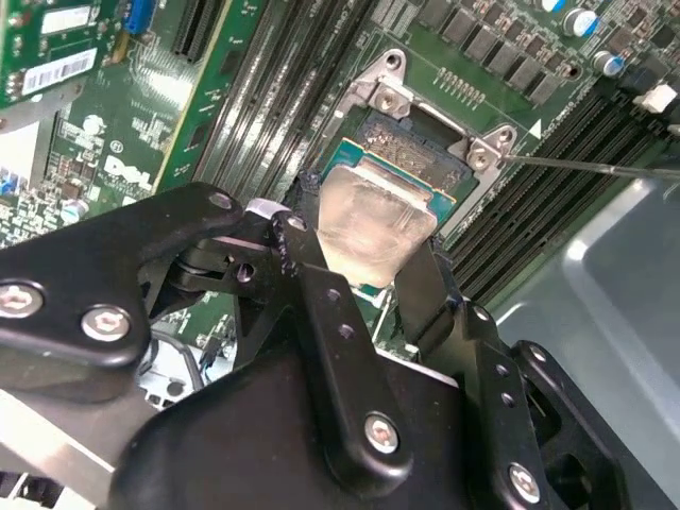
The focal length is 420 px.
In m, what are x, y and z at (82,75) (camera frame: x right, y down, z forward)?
(-0.080, -0.056, 0.131)

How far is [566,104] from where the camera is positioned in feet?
0.545

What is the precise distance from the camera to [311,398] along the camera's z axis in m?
0.069

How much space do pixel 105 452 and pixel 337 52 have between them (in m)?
0.145

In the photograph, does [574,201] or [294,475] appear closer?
[294,475]

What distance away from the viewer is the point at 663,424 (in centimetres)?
13.7

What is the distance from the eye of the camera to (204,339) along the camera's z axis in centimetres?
24.5

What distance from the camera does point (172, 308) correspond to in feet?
0.310

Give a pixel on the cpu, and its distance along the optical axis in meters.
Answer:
[374, 218], 0.144 meters

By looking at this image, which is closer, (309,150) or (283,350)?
(283,350)

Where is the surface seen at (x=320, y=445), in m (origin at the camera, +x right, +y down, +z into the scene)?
(-0.003, 0.029, 0.063)

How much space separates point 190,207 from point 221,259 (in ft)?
0.048

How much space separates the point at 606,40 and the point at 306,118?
114mm

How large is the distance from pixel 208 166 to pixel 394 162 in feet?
0.258

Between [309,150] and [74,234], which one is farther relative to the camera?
[309,150]

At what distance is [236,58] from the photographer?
0.487 feet

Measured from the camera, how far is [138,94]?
0.166 m

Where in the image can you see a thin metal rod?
(595,166)

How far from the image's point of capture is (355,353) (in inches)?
2.97
